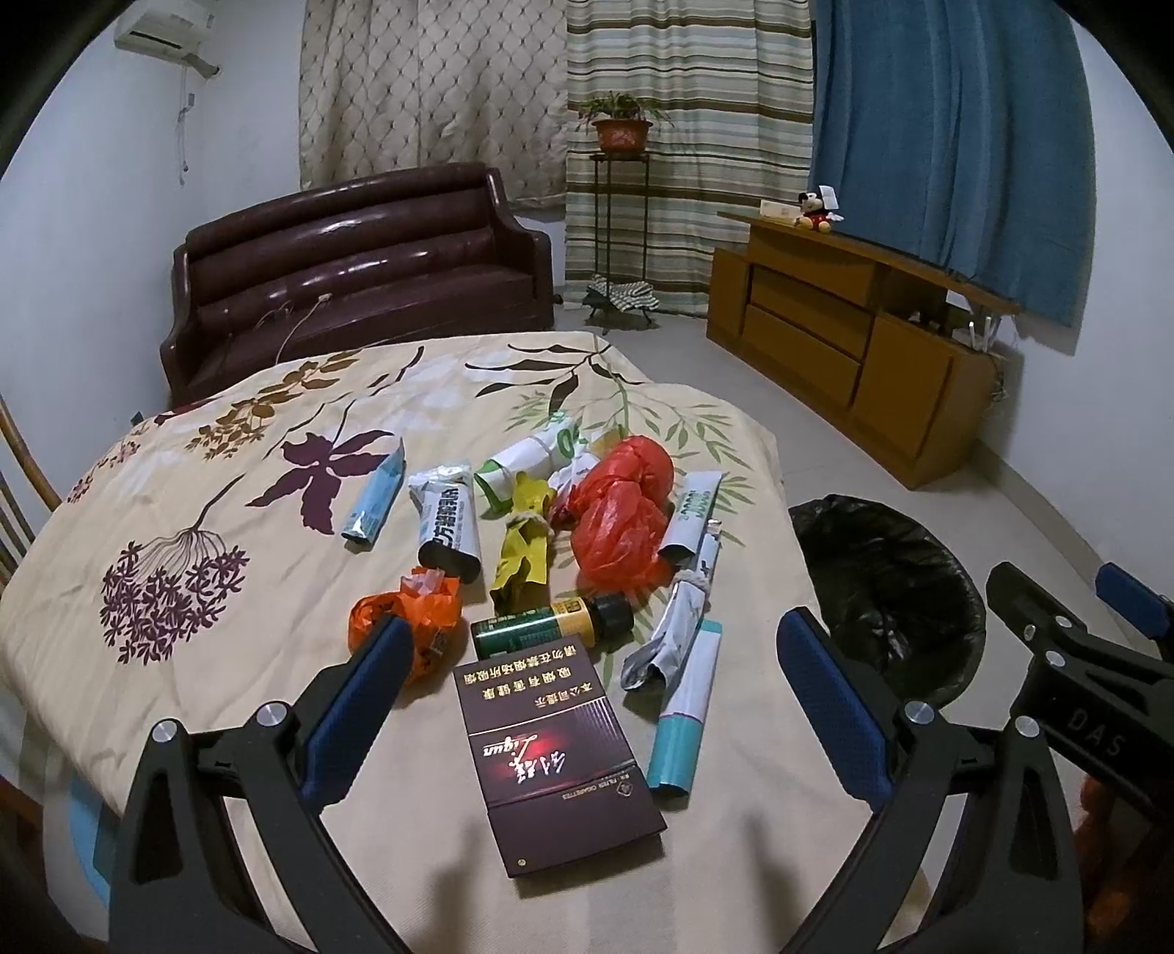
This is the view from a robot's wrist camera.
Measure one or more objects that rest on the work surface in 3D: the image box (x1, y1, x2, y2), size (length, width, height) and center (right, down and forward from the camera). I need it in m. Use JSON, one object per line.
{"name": "green and yellow bottle", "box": [470, 592, 634, 659], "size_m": [0.068, 0.018, 0.021], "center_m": [-0.014, 0.068, 0.187]}
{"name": "red plastic bag", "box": [567, 436, 674, 591], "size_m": [0.082, 0.052, 0.039], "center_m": [0.017, 0.023, 0.230]}

